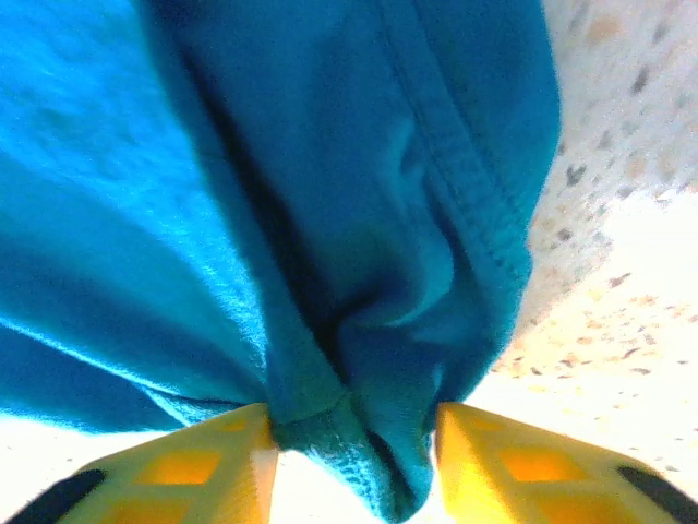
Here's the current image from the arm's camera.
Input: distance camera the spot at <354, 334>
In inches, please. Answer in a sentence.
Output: From where the picture was taken, the spot at <354, 334> is about 3.6 in away.
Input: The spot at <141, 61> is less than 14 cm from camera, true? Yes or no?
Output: Yes.
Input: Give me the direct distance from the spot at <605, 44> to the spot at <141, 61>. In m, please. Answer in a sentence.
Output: The actual distance between the spot at <605, 44> and the spot at <141, 61> is close to 0.079 m.
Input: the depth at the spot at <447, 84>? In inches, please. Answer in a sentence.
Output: From the viewpoint of this photo, the spot at <447, 84> is 2.8 in away.
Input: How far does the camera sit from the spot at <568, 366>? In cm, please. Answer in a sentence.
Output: From the lens, the spot at <568, 366> is about 9.5 cm away.
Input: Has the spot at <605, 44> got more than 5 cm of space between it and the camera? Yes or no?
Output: Yes.
